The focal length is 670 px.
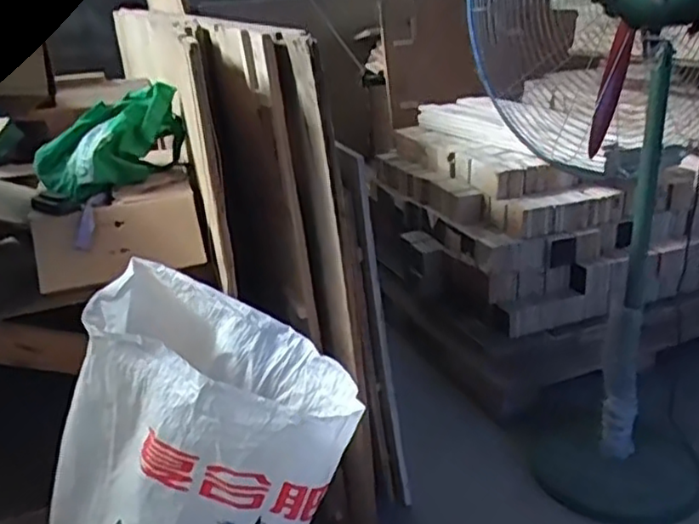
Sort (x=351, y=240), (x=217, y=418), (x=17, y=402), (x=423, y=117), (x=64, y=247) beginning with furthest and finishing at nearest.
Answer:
(x=423, y=117)
(x=17, y=402)
(x=351, y=240)
(x=64, y=247)
(x=217, y=418)

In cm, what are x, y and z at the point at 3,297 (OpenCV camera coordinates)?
(-74.4, 7.6, 143.7)

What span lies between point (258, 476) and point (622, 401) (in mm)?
1034

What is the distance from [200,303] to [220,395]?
0.233m

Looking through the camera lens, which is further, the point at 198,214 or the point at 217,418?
the point at 198,214

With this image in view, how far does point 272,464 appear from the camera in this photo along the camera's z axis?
2.881 feet

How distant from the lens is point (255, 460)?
87.4 centimetres

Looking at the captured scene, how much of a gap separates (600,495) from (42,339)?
1.281m

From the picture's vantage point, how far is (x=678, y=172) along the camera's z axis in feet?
6.738

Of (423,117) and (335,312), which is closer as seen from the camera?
(335,312)

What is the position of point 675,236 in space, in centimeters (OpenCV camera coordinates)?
(100.3, -8.0, 205.4)

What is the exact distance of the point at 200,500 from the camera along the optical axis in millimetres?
897

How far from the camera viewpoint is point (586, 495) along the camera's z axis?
62.11 inches

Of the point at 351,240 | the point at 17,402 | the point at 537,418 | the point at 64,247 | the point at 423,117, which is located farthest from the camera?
the point at 423,117

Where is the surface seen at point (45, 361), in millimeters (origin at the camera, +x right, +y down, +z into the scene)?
(-572, 188, 1256)

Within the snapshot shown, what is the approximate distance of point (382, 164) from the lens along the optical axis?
235.0 cm

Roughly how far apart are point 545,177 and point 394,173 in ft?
1.746

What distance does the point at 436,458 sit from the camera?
5.172 feet

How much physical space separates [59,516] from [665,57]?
1304 millimetres

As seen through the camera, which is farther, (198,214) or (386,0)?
(386,0)

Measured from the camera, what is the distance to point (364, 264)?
1.301 m

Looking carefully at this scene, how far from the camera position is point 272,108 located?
1.054m

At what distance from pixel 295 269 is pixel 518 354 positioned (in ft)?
3.075
